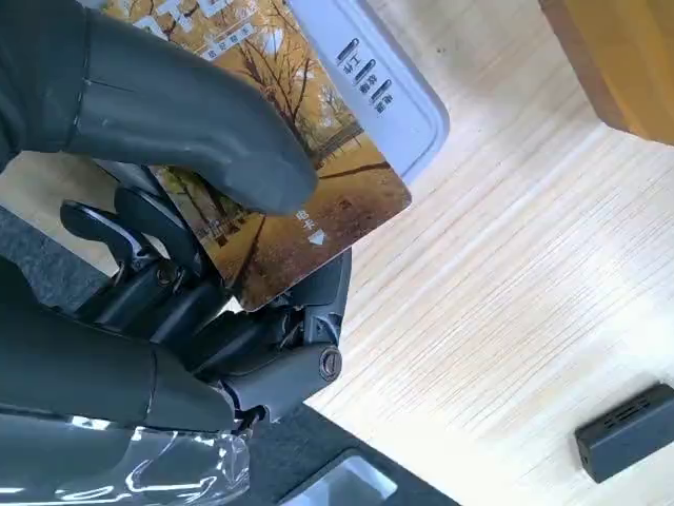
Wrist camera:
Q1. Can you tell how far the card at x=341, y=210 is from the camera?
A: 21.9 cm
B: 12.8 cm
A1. B

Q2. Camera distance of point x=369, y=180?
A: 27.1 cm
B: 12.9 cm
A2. B

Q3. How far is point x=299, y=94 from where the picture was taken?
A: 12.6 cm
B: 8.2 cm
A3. A

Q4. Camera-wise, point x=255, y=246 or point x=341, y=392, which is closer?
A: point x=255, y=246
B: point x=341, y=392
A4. A

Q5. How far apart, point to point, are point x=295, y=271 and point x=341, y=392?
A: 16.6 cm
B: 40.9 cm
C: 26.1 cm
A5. A

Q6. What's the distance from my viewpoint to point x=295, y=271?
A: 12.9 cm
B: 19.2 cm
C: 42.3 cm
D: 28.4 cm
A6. A

